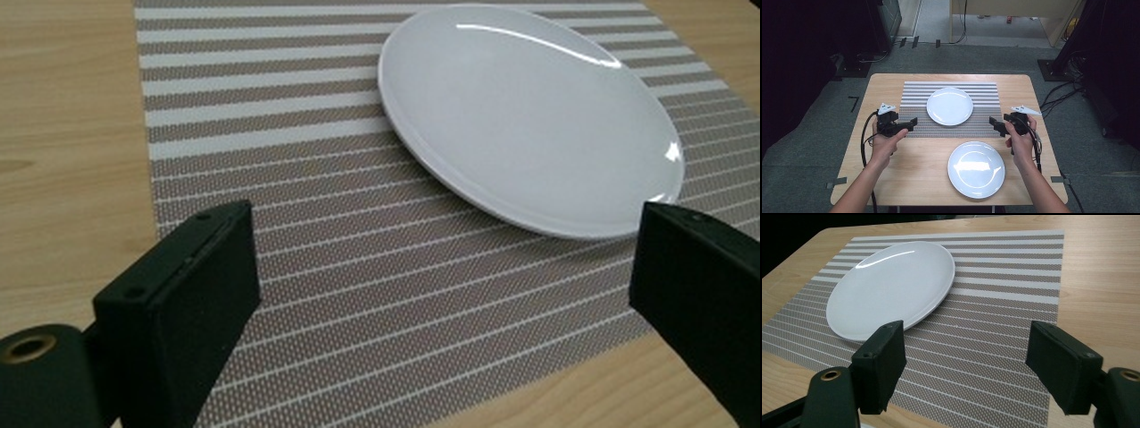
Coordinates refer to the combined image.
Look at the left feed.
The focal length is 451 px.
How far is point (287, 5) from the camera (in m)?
0.318
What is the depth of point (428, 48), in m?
0.305
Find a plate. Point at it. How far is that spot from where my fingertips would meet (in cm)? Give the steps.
Where the fingertips would meet: at (446, 223), depth ≈ 11.2 cm
Plate: at (532, 113), depth ≈ 30.3 cm
Ahead = object depth − fingertip depth = 30.3 − 11.2 = 19.1 cm
Right of the fingertips ≈ 7.7 cm
Down from the fingertips ≈ -6.3 cm
Straight-line distance = √(ahead² + right² + down²) = √(19.1² + 7.7² + (-6.3)²) = 21.5 cm
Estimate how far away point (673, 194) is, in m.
0.269
